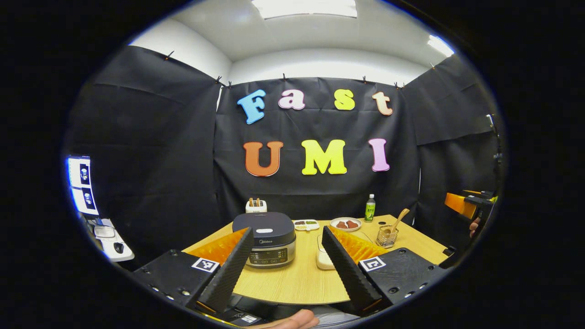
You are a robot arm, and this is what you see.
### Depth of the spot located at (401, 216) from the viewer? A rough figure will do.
It's about 44cm away.

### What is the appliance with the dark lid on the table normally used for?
Cooking rice

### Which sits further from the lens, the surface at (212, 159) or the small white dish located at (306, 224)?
The surface at (212, 159) is deeper.

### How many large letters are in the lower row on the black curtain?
Three

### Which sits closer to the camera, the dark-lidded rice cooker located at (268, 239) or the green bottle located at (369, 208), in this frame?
That would be the dark-lidded rice cooker.

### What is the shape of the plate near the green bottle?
The plate is round.

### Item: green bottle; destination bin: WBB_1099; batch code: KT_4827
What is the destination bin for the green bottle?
The destination bin for the green bottle is WBB_1099.

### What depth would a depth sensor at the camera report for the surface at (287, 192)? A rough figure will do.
About 102cm.

